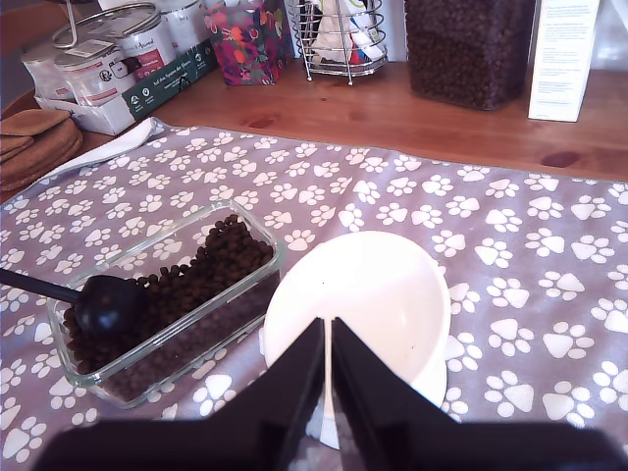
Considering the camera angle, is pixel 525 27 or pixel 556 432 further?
pixel 525 27

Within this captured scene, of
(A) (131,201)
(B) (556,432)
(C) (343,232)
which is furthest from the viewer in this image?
(A) (131,201)

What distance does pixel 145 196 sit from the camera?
578mm

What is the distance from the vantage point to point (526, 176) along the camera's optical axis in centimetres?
46.7

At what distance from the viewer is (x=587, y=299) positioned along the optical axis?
0.346 m

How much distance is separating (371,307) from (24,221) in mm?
513

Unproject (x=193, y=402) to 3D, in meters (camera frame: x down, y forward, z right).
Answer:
(0.126, 0.340, -0.097)

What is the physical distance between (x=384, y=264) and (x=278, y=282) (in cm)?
10.8

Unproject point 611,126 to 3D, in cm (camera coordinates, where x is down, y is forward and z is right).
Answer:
(-12.7, 50.6, 33.1)

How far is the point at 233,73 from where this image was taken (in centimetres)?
77.1

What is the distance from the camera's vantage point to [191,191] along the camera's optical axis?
566 millimetres

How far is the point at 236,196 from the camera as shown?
54.1 cm

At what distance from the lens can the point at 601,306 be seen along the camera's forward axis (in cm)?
33.9

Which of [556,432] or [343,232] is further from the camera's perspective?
[343,232]

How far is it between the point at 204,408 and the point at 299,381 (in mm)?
278

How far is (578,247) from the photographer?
0.385 metres

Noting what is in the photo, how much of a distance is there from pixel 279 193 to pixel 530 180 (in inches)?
10.81
